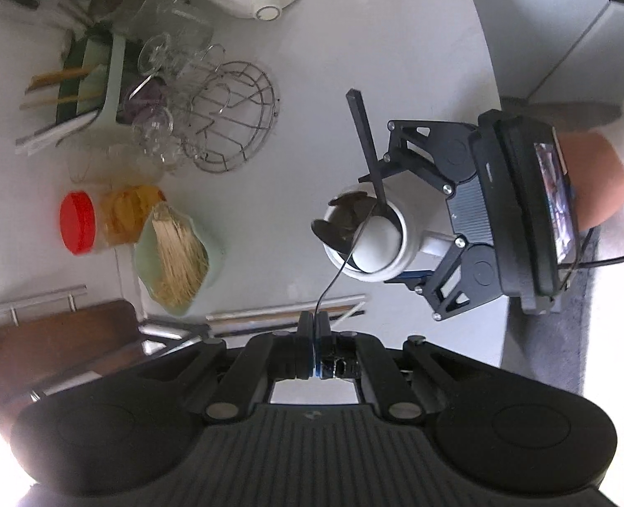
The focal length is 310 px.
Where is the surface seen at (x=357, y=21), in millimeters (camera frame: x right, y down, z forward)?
(59, -305, 322)

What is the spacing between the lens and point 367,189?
231mm

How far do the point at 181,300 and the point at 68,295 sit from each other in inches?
6.98

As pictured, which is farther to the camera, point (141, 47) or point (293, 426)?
point (141, 47)

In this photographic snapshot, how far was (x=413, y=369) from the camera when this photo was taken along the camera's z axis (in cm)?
8.4

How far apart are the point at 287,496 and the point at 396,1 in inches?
18.39

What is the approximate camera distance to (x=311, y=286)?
15.80 inches

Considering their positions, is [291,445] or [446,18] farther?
[446,18]

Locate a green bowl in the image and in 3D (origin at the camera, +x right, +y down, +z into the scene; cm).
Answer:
(150, 252), at (-24.6, -0.1, 42.9)

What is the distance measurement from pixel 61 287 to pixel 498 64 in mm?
1087

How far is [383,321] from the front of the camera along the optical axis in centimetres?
37.4

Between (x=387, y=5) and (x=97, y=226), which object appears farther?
(x=97, y=226)

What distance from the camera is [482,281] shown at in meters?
0.196

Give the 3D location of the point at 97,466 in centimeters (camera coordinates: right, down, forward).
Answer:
(-3.9, 3.9, 3.6)

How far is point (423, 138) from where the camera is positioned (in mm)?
220

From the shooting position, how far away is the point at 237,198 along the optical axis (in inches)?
16.53

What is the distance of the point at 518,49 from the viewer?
509 mm

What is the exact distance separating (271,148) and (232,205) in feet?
0.321
